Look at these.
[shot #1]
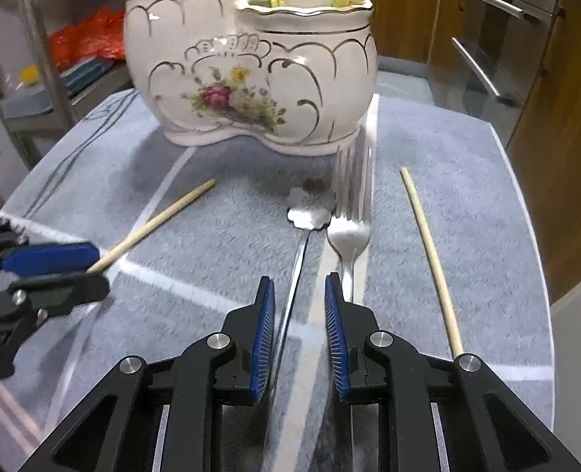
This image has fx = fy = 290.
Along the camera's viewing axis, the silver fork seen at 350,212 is 16 centimetres out.
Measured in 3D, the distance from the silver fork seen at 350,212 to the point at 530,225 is 13 centimetres.
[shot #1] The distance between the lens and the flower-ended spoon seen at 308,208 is 16 centimetres.
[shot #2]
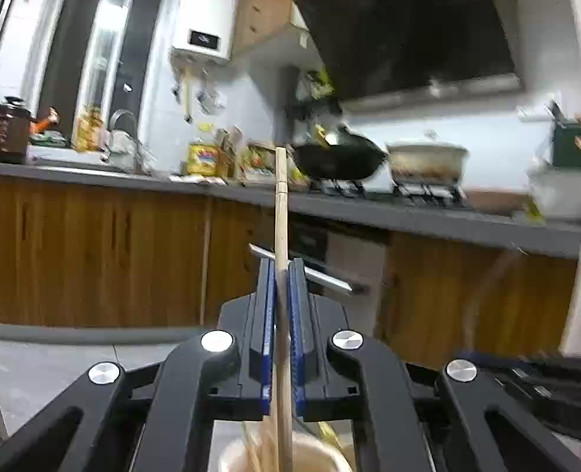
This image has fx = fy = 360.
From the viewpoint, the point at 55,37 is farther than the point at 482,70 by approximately 64 centimetres.
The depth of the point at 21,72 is 135 centimetres.
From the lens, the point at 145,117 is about 195 centimetres away.
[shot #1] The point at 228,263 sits 14 centimetres from the camera.
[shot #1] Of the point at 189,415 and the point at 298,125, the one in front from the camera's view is the point at 189,415.
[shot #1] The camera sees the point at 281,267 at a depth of 14 centimetres.
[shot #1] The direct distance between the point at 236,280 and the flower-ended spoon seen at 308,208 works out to 6 centimetres.
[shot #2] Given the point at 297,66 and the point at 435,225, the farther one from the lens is the point at 297,66.
